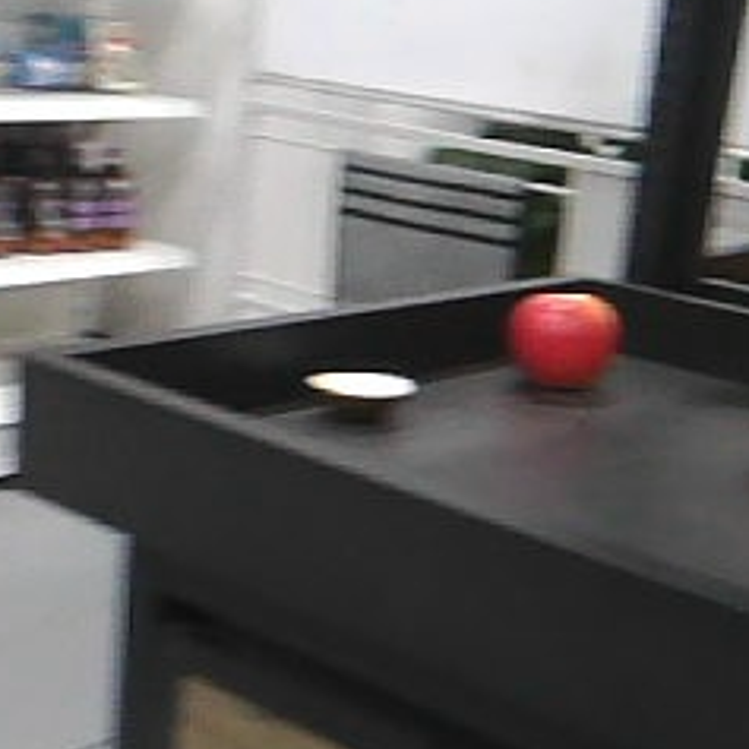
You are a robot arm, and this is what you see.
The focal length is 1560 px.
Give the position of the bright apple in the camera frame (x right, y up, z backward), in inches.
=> (4.4, 5.3, -53.8)
